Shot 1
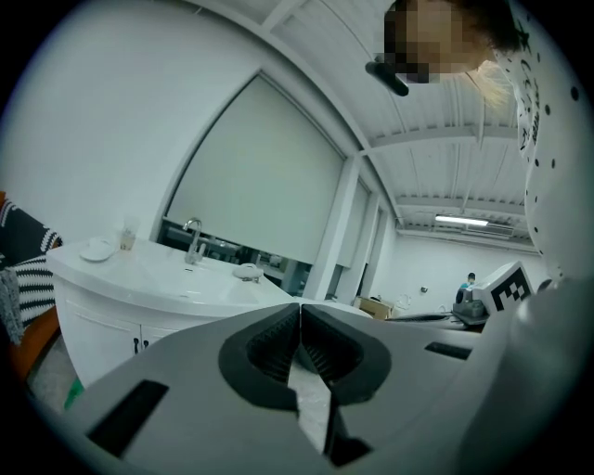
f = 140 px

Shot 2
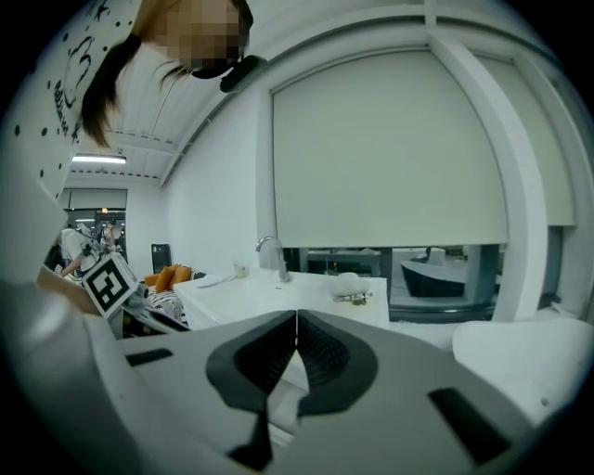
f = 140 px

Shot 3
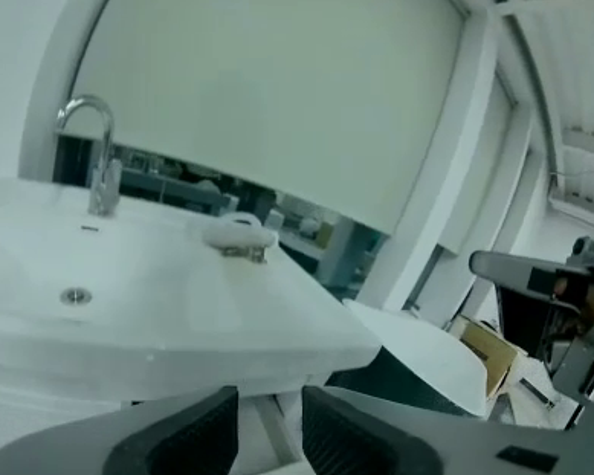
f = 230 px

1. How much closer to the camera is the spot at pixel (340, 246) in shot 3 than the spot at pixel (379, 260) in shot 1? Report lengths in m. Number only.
1.37
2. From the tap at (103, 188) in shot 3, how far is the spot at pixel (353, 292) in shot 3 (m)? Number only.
1.61
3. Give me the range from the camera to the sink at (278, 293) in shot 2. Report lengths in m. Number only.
0.65
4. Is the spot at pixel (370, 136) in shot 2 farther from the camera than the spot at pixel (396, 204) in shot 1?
no
